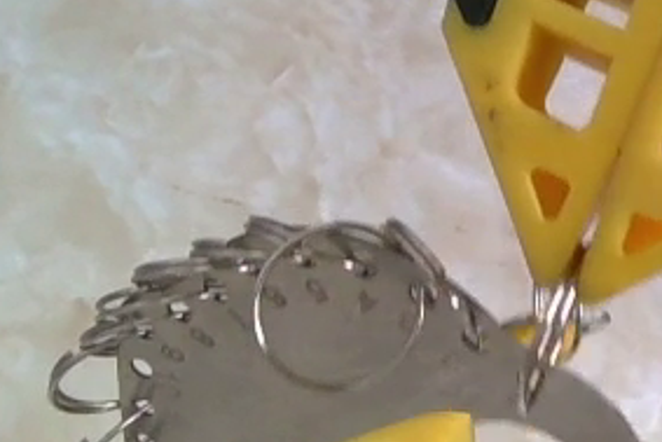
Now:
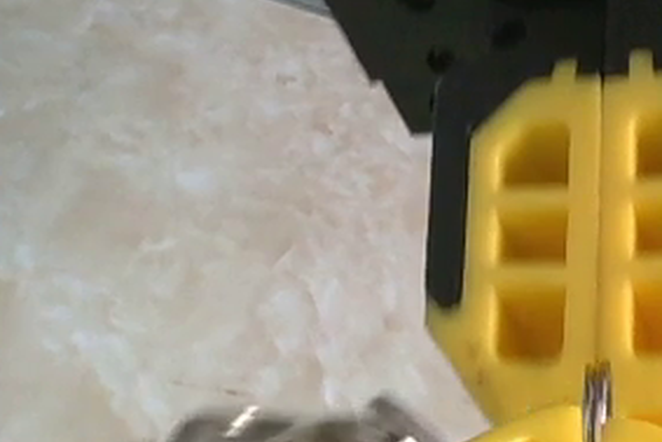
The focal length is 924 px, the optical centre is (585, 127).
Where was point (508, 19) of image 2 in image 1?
moved
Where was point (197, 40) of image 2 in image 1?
out of view
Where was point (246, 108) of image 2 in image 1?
out of view
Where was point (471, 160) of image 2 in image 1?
moved
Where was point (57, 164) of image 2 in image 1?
out of view
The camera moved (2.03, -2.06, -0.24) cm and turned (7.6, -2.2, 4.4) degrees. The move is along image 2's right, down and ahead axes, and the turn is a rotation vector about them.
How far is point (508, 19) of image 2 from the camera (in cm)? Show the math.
In image 1: it moved, so can't triangulate
Estimated depth: about 15.3 cm
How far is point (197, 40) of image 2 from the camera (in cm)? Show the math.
In image 1: out of view, so can't triangulate
Estimated depth: about 59.4 cm
